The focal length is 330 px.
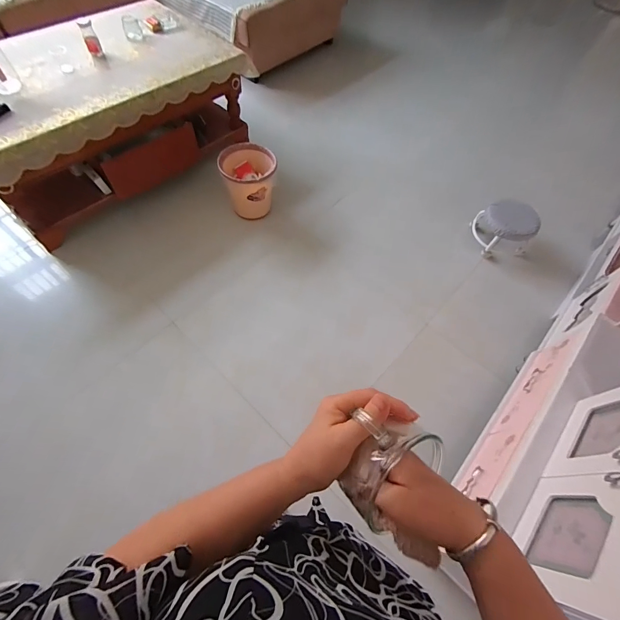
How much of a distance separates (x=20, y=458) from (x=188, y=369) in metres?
0.678

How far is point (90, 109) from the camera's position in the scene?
132.0cm

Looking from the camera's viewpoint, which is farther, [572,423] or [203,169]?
[203,169]

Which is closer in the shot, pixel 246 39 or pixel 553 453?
pixel 553 453

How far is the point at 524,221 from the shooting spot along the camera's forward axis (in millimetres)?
1600

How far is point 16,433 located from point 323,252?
1.540 m

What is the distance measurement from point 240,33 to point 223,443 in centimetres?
244.1

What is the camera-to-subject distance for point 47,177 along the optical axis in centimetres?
135.4

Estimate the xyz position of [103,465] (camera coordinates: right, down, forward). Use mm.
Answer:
(-892, 670, 1423)

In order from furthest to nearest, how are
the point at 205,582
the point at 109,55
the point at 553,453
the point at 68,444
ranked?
the point at 109,55
the point at 68,444
the point at 553,453
the point at 205,582

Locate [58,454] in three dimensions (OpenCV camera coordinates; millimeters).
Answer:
(-1015, 582, 1330)

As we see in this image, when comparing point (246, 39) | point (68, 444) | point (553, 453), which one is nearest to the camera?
point (553, 453)

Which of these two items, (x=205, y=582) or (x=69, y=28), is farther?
(x=69, y=28)

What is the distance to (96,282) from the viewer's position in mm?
1489

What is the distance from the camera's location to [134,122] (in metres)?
1.484

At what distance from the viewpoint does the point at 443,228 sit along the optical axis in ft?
6.795

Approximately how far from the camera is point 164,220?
5.563 ft

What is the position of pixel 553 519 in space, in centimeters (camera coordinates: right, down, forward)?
(51.8, 44.5, 70.1)

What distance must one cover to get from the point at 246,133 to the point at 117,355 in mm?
1465

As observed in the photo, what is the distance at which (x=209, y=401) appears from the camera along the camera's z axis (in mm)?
1657

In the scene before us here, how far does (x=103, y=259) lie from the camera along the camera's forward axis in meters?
1.552

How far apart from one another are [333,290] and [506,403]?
0.986 m

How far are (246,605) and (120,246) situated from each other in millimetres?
1712
